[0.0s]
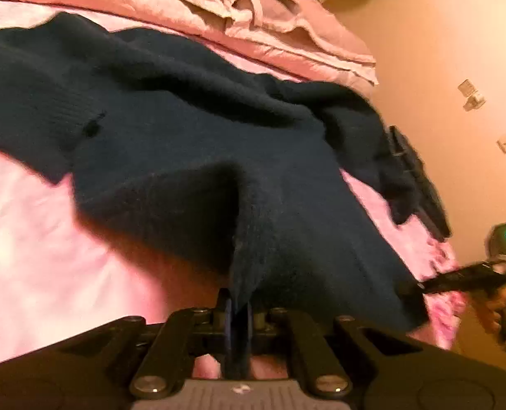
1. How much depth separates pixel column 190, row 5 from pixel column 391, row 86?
Roughly 1159 millimeters.
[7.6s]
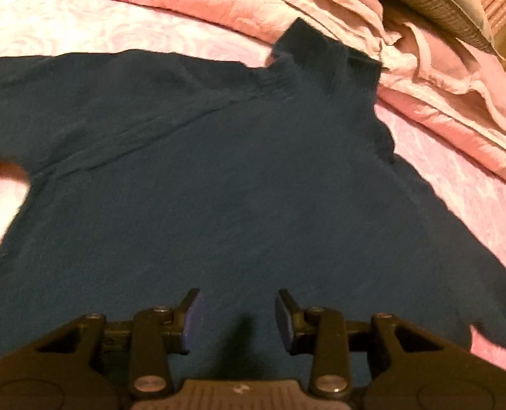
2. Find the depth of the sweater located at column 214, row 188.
The camera is 232 millimeters from the sweater located at column 214, row 188.
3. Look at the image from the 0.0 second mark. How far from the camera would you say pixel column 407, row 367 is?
60 millimeters, roughly.
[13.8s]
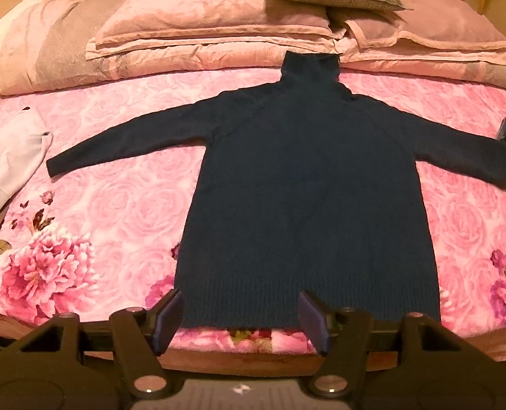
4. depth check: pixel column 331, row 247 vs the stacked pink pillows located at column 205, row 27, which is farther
The stacked pink pillows located at column 205, row 27.
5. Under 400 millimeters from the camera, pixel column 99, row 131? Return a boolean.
false
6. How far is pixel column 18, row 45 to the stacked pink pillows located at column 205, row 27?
About 761 millimeters.
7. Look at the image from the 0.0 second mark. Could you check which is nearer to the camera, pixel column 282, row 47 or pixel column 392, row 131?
Pixel column 282, row 47 is the nearer one.
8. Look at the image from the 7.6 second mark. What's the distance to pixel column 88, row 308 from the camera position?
I'd say 155 millimeters.
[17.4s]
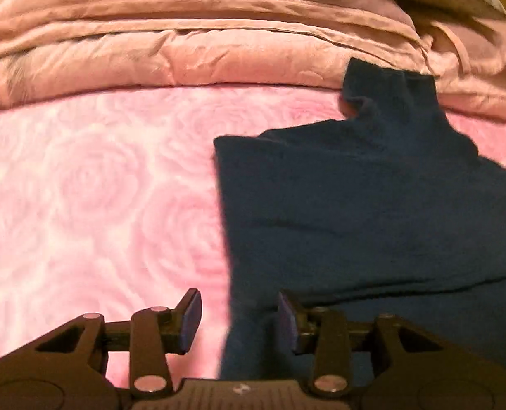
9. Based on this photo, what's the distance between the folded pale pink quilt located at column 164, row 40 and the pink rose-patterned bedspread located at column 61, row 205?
roughly 247 millimeters
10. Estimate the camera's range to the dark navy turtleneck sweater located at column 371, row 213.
I'd say 246 millimeters.
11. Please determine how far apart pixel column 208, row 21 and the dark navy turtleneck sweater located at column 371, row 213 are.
approx 313 millimeters
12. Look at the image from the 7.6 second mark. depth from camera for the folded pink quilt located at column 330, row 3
Its depth is about 356 millimeters.
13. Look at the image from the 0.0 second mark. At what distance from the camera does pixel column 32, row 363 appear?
I'd say 54 millimeters.
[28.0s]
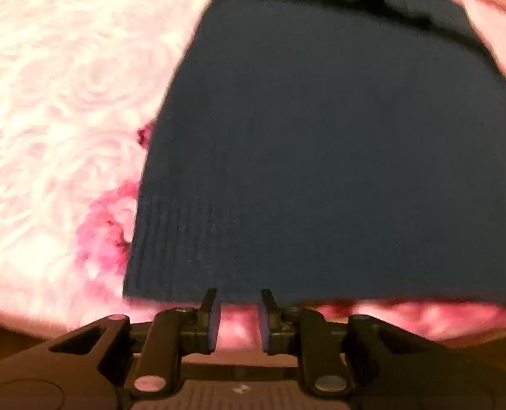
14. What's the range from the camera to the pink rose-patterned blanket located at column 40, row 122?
271 millimeters.
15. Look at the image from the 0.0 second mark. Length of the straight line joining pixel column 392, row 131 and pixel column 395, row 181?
I get 219 millimeters.
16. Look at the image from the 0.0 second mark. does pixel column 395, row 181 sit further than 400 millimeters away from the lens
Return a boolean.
true
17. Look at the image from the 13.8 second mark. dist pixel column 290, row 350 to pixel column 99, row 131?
Around 679 millimeters.
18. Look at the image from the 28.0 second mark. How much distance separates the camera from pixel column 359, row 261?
Its depth is about 216 millimeters.
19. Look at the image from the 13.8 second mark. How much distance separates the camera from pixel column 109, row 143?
It's about 669 millimeters away.
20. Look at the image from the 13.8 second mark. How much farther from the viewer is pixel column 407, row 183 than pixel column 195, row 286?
Close to 100 millimeters.
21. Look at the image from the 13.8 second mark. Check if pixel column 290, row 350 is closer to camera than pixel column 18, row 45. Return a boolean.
true
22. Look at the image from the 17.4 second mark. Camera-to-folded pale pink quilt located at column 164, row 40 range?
Around 347 millimeters.
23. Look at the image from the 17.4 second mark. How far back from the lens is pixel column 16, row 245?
I'd estimate 202 millimeters.
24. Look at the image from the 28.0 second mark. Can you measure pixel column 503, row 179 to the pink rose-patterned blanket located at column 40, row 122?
Approximately 526 millimeters.
